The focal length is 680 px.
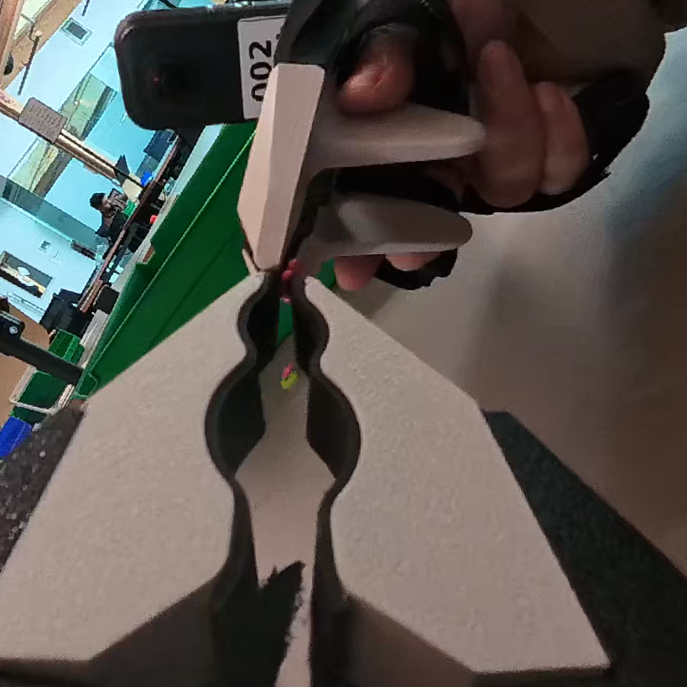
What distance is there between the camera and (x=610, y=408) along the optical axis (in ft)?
0.679

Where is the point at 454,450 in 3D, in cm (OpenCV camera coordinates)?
(1.4, 1.4, 9.1)

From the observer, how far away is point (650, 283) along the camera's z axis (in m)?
0.221

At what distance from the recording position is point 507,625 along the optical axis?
69mm

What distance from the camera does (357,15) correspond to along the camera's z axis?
0.664 ft

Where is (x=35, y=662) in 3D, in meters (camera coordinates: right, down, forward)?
(-0.029, 0.030, 0.061)

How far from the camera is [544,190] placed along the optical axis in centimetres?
23.8

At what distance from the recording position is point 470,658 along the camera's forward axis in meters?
0.066

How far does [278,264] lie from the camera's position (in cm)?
15.1

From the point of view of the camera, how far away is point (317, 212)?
0.196 metres

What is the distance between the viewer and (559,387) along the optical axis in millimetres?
229
